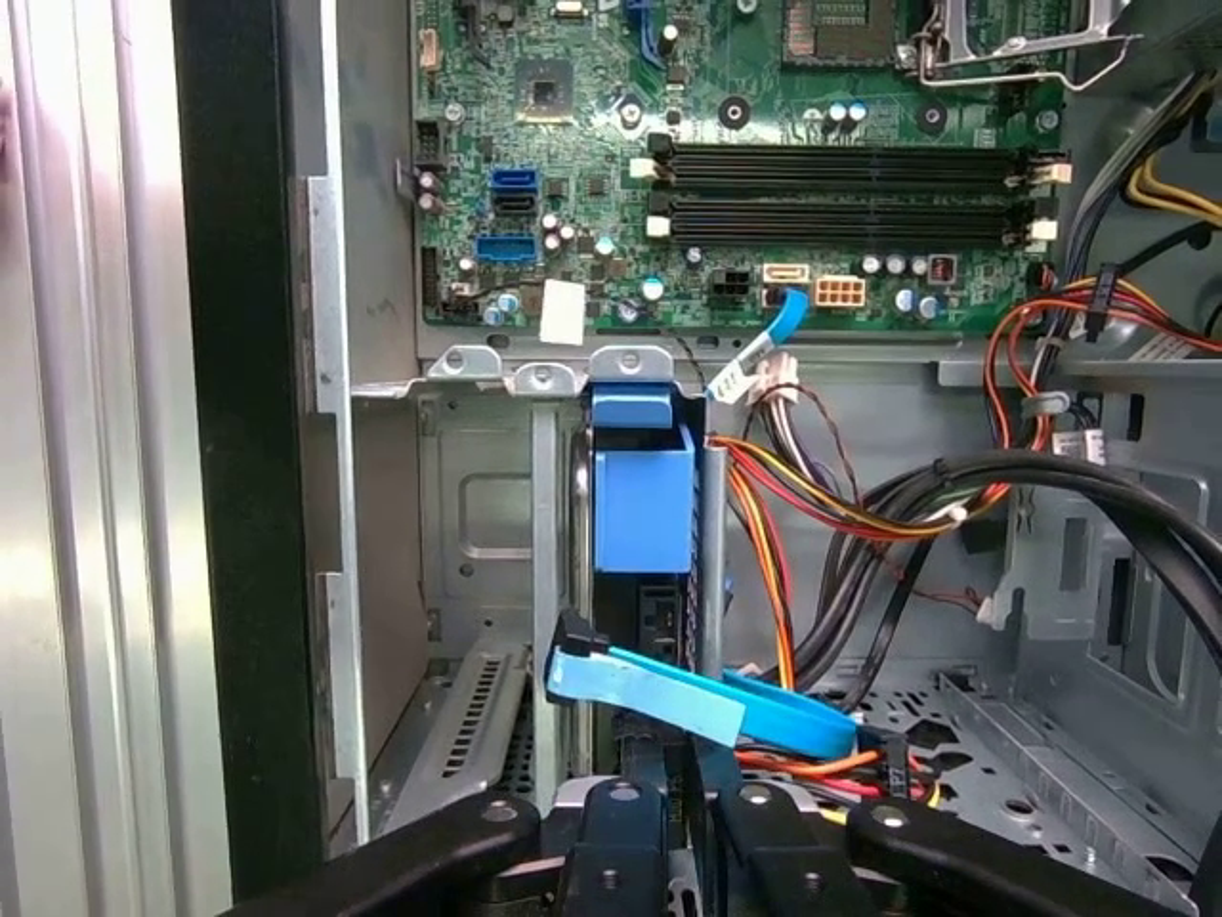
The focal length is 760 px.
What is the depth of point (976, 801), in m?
0.245
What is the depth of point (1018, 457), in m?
0.252
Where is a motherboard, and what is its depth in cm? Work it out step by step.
Location: (684, 161)
Edges: (413, 164), (1064, 167)
Size in the image = sqrt((1064 - 413)^2 + (167 - 164)^2) = 651 px
Actual size: about 24.6 cm
Depth = focal length * actual size / size in the image = 760 * 24.6 / 651 = 28.7 cm
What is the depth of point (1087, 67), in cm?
27.6
